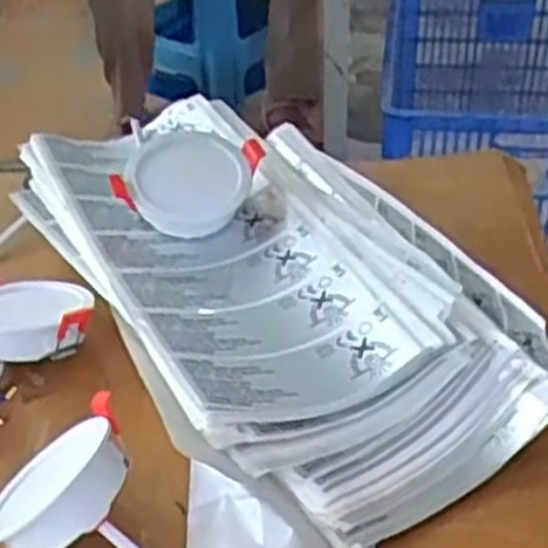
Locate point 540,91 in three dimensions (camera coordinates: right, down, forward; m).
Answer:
(0.639, -0.438, 2.334)

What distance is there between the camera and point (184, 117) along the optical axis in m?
0.661

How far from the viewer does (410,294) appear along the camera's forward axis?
18.89 inches

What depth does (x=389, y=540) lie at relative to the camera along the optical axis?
0.412 metres

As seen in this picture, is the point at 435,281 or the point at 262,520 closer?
the point at 262,520

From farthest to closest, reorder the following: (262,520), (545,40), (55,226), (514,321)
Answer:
(545,40)
(55,226)
(514,321)
(262,520)

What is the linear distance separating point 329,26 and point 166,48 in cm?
64.2

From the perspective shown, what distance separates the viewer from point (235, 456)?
0.423m

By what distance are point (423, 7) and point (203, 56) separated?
55.4 centimetres

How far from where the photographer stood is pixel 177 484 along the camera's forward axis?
1.450ft

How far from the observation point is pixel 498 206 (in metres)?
0.618

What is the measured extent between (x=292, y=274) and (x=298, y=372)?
7.8 centimetres

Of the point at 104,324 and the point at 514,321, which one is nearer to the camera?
the point at 514,321

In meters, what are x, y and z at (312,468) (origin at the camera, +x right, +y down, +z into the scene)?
(0.017, 0.090, 0.430)

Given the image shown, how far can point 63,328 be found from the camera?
1.599ft

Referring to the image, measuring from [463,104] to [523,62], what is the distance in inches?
7.31

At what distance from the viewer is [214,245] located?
0.541 metres

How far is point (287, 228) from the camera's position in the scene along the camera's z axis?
540mm

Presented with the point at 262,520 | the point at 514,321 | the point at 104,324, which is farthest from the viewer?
the point at 104,324

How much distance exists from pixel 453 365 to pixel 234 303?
4.64 inches

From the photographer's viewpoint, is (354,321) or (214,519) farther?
(354,321)

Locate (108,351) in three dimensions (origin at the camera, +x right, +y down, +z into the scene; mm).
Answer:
(-93, 44, 517)

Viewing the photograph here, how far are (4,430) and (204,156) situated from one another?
0.656 ft
